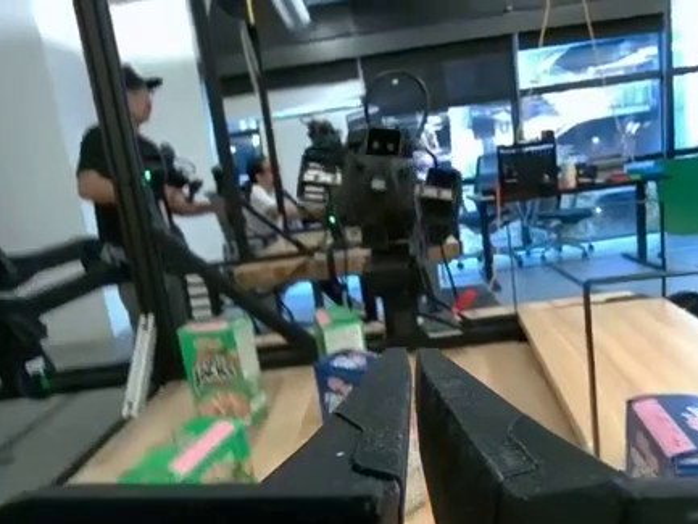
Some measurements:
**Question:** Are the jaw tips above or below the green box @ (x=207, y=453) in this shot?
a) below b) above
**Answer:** b

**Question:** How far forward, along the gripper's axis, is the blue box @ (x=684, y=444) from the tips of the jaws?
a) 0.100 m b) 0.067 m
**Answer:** a

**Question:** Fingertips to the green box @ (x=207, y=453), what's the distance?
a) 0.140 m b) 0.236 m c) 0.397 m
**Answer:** b

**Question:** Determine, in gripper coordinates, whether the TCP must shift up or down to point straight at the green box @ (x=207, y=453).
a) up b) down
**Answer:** b

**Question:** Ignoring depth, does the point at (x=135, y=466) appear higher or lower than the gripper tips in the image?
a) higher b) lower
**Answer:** b

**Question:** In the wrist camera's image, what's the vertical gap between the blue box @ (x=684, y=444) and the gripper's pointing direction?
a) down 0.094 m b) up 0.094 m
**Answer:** a

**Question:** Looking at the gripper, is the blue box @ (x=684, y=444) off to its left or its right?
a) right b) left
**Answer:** a

